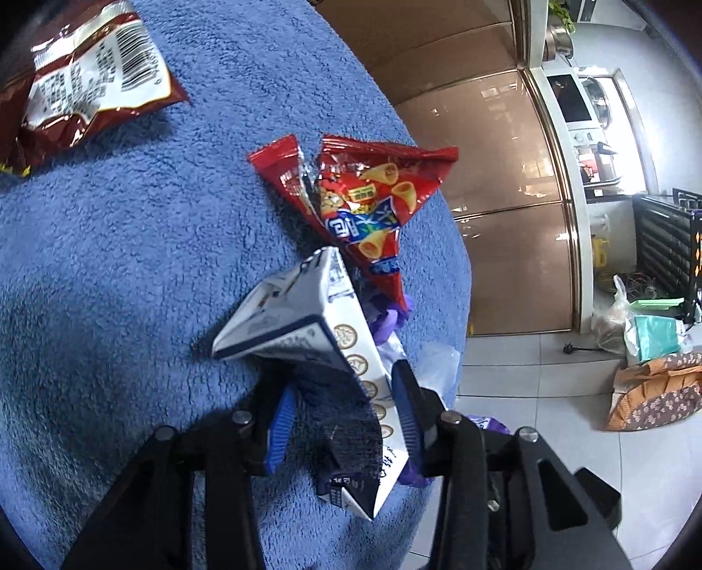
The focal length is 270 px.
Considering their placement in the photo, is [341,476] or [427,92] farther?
[427,92]

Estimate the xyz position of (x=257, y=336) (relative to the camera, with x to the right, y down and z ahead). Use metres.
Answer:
(-0.029, 0.013, 0.082)

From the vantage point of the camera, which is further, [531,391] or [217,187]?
[531,391]

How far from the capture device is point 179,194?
0.086 metres

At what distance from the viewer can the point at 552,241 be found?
65.9cm

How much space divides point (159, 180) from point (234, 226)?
4.0 cm

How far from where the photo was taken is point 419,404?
8.5 centimetres

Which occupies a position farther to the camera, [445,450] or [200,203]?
[200,203]

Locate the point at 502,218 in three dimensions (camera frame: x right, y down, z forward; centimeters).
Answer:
(49.4, -24.5, 73.4)

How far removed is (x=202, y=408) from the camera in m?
0.089

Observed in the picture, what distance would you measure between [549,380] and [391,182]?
89.0 cm

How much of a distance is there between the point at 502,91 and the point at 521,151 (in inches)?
8.03

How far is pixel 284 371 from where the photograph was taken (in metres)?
0.101

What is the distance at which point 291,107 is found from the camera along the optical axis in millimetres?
133

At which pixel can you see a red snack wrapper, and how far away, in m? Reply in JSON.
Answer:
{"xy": [373, 193], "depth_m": 0.116}

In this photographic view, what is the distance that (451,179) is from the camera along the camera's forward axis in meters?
0.779

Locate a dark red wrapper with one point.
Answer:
(88, 79)

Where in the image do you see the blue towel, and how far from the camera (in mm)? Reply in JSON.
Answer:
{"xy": [132, 263], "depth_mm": 72}

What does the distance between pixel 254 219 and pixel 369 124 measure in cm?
15.2

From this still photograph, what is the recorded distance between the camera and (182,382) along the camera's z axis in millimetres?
84
